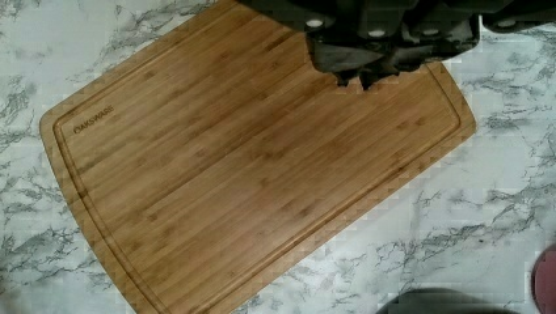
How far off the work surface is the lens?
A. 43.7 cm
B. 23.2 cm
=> A.
